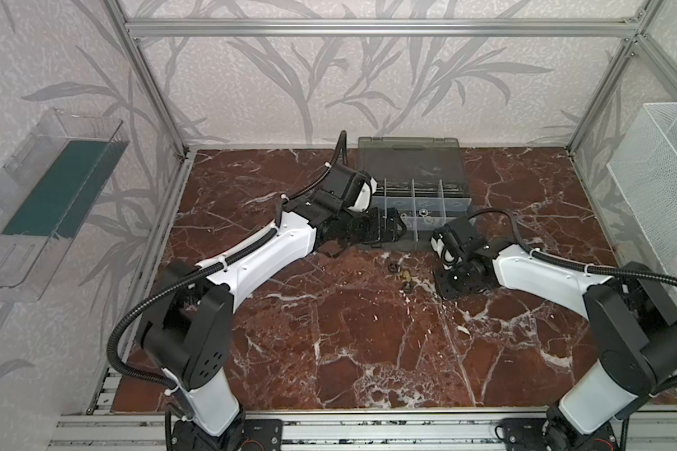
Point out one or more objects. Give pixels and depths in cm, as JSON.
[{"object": "aluminium back crossbar", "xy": [599, 28], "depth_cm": 96.9}, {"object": "aluminium frame post", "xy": [599, 97], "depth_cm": 111.4}]
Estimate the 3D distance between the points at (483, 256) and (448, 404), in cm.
33.7
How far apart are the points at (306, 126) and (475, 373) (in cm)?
78.8
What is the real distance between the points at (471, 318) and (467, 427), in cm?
21.1
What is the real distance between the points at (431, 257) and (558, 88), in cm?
59.1
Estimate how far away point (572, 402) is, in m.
0.629
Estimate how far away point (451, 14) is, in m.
0.973
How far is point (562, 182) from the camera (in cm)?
116.6
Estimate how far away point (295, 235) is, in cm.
59.0
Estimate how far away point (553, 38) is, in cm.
102.4
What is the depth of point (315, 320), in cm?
90.4
